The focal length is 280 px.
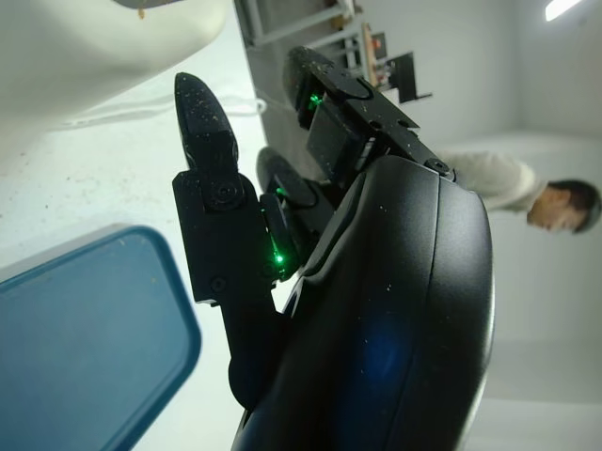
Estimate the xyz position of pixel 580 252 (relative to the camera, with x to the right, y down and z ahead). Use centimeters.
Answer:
(297.8, 32.7, 282.4)

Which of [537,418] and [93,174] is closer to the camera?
[93,174]

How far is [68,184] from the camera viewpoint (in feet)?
0.70

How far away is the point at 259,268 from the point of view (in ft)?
0.25

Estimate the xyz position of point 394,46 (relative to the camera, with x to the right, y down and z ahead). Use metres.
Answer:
(1.267, -2.123, 3.430)

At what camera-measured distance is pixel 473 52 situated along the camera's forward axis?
3168 mm

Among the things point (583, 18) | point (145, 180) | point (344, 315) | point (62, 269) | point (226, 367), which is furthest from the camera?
point (583, 18)

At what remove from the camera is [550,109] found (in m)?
3.00

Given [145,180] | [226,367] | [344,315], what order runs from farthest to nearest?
[226,367]
[145,180]
[344,315]

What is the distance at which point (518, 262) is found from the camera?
120.44 inches

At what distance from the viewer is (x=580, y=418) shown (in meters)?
2.46

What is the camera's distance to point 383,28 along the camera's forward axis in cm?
341.6

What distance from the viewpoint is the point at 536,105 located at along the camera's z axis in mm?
3078

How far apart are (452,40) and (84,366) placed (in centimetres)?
421.9

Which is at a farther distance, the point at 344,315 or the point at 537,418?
the point at 537,418

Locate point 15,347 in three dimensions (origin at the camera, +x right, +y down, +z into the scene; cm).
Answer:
(-17.4, 8.0, 17.3)

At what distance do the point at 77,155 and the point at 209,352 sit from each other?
253mm

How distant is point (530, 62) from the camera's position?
2.97m

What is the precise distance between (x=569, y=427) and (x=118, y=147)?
4.02 metres

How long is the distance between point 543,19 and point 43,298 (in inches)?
172.00

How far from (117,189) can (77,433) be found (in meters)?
0.19

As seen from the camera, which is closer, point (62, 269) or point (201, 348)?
point (62, 269)

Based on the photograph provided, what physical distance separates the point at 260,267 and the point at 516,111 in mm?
4243
